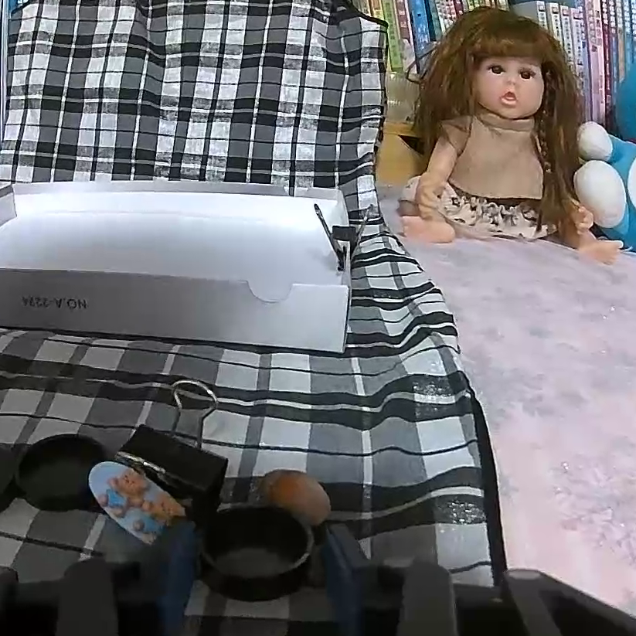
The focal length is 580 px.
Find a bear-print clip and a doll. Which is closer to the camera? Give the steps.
Bear-print clip: at (136, 501), depth ≈ 17.2 cm
Doll: at (498, 136), depth ≈ 45.6 cm
Depths: 17.2 < 45.6
Answer: bear-print clip
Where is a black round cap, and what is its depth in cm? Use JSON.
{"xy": [260, 543], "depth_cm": 17.0}
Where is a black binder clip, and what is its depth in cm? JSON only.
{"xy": [181, 468], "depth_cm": 17.9}
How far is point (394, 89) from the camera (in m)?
0.556
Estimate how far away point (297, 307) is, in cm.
26.8
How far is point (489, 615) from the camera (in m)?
0.078
